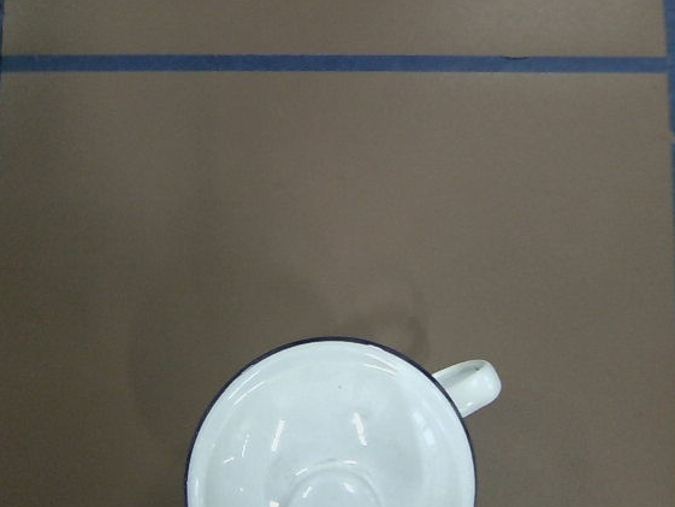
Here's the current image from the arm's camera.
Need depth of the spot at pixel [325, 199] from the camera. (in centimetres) 32.0 centimetres
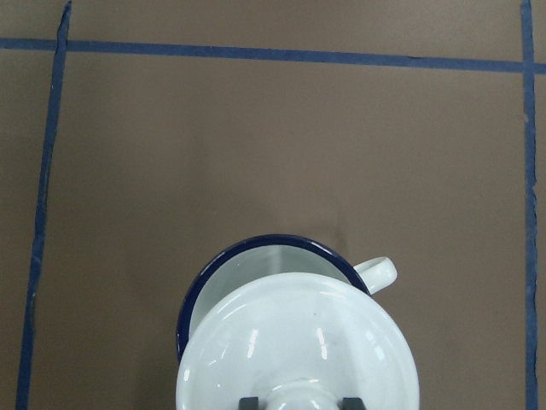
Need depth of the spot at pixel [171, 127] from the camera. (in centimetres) 32.8 centimetres
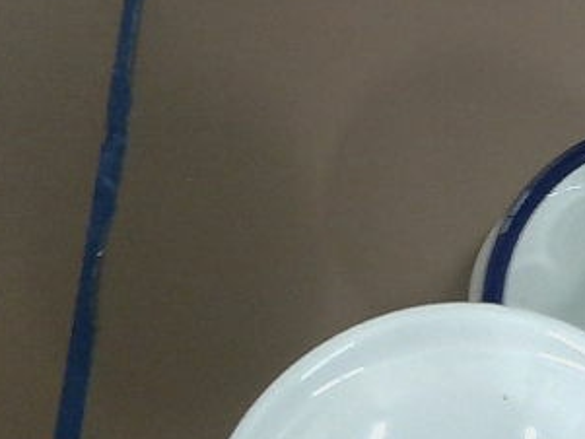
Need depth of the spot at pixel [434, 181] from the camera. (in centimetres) 35.2 centimetres
